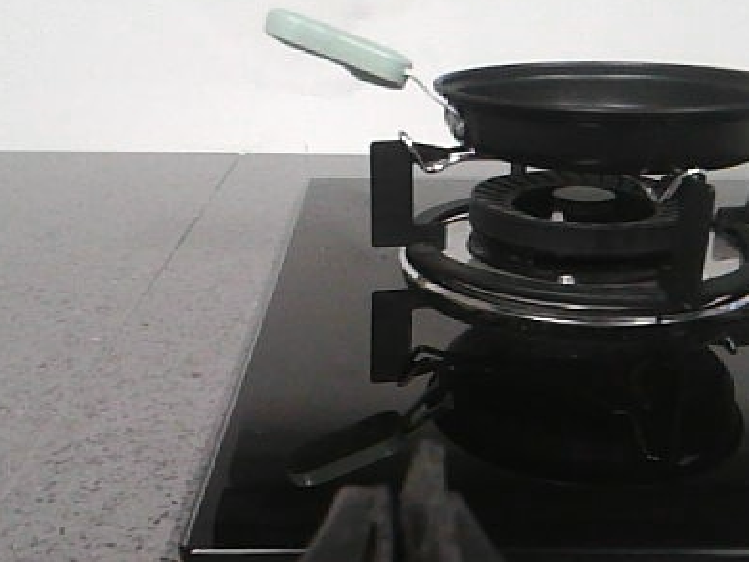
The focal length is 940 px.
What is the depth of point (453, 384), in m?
0.343
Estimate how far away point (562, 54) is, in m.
0.691
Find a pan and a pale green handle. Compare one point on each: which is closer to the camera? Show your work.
Pan: at (619, 117), depth ≈ 35.2 cm
Pale green handle: at (372, 60), depth ≈ 39.7 cm
Compare the depths: 35.2 < 39.7
Closer to the camera: pan
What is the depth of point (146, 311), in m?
0.419
